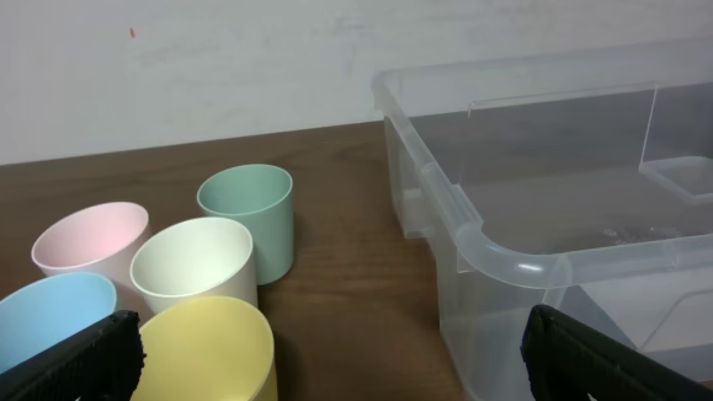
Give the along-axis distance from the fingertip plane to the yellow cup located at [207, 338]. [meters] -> 0.095 meters
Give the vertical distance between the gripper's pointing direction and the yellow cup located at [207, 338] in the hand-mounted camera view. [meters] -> Down 0.104 meters
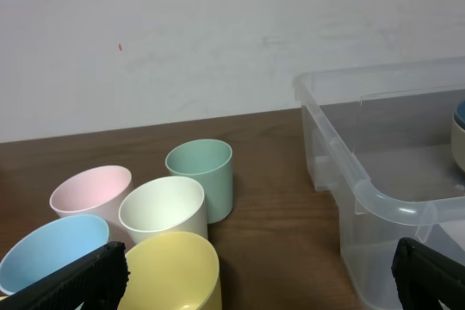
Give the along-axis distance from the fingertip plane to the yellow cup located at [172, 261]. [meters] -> 0.095 meters
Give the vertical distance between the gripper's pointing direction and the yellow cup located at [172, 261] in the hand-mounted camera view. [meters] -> Down 0.104 meters
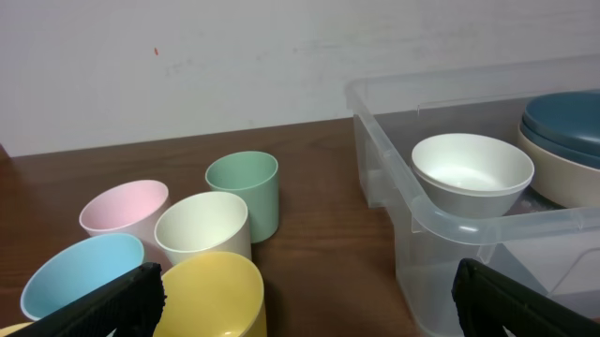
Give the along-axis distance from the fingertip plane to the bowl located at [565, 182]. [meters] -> 0.193 meters
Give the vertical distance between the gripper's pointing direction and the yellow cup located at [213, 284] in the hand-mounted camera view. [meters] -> Down 0.104 meters
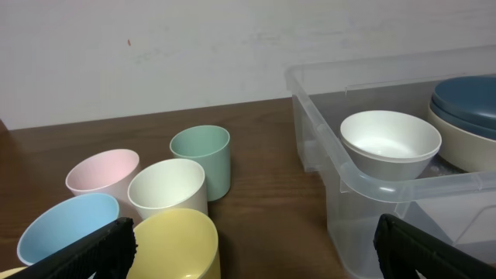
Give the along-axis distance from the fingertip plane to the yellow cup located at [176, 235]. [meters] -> 0.095 meters
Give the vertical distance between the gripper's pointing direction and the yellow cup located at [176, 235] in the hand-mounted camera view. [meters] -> Down 0.105 meters
